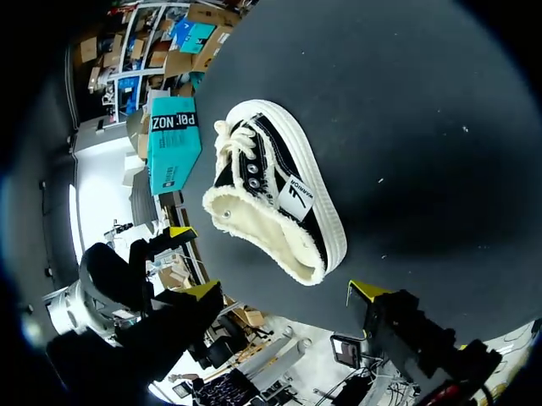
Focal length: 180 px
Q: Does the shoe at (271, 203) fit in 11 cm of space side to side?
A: no
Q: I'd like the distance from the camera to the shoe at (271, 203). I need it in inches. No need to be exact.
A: 6 in
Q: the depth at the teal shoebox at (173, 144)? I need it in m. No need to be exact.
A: 0.38 m
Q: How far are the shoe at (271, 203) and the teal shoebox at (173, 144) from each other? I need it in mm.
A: 403 mm
